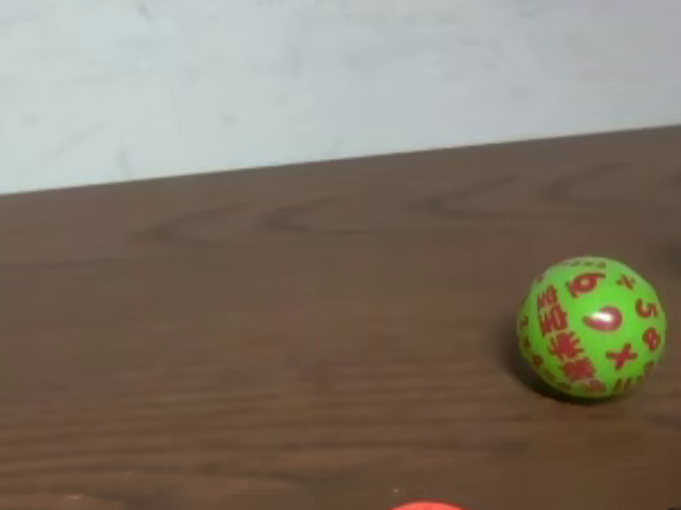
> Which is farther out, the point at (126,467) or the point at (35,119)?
the point at (35,119)
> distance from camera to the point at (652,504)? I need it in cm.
around 30.9 cm
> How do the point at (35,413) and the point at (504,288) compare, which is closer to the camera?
the point at (35,413)
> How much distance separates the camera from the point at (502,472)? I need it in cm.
around 32.6 cm
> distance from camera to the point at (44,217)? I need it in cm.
around 54.9 cm
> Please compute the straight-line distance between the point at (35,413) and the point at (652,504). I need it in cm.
around 28.8 cm
